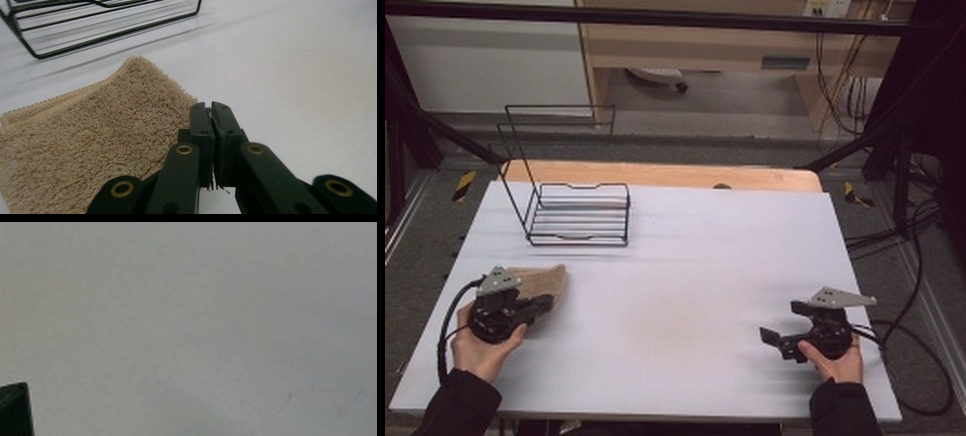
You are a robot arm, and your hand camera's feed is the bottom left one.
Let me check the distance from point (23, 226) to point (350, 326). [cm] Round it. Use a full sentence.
Point (350, 326) lies at a distance from point (23, 226) of about 22 centimeters.
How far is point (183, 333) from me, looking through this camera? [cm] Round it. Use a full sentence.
The camera sees point (183, 333) at a depth of 18 centimeters.
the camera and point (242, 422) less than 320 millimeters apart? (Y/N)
Y
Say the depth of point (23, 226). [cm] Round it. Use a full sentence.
In this image, the depth of point (23, 226) is roughly 28 centimeters.
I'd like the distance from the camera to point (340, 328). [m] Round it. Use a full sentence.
The estimated depth of point (340, 328) from the camera is 0.17 meters.
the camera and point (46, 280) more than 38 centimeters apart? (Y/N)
N
